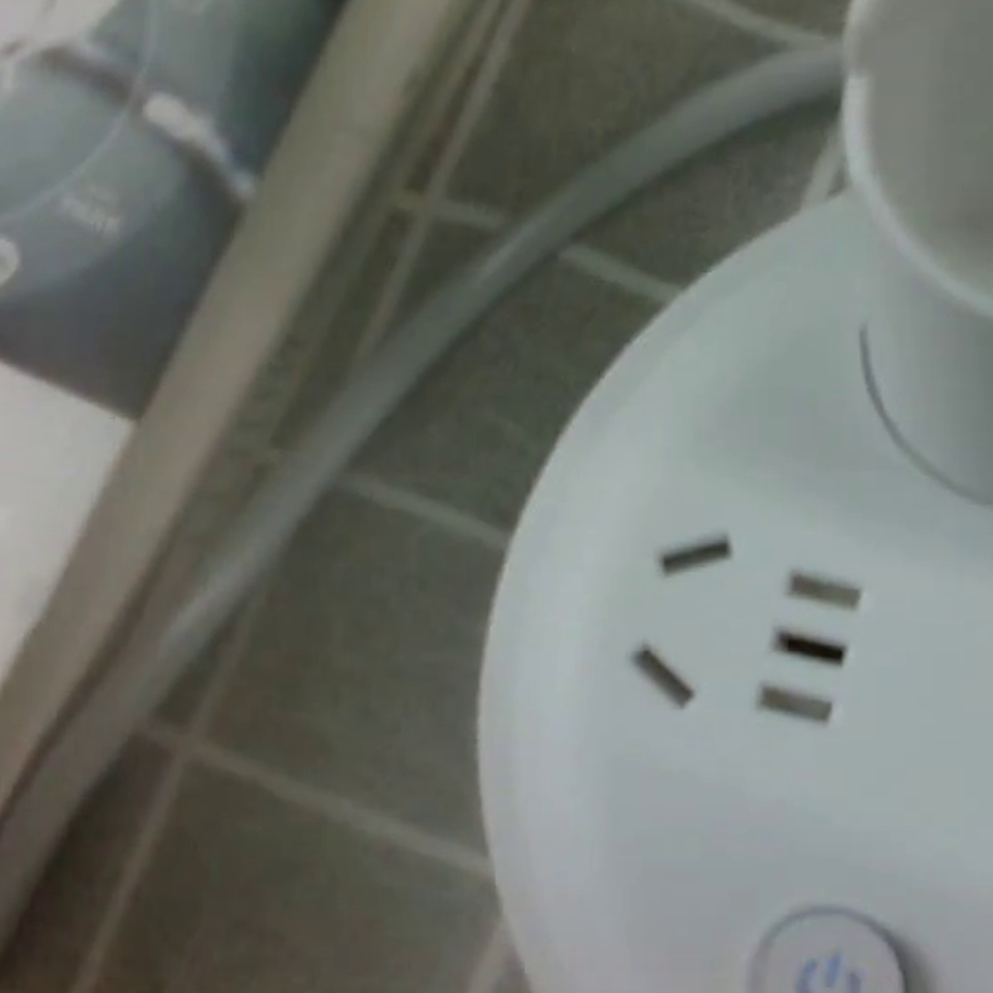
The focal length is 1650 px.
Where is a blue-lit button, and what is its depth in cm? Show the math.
Pixel: (827, 988)
Opposite edges: (750, 986), (904, 986)
Span in pixels = 904 - 750 = 154 px
Actual span ~ 1.6 cm
Distance = focal length * actual span / span in pixels = 1650 * 1.6 / 154 = 17.1 cm
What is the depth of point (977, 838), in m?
0.172
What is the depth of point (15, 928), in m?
0.206
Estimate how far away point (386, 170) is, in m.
0.199
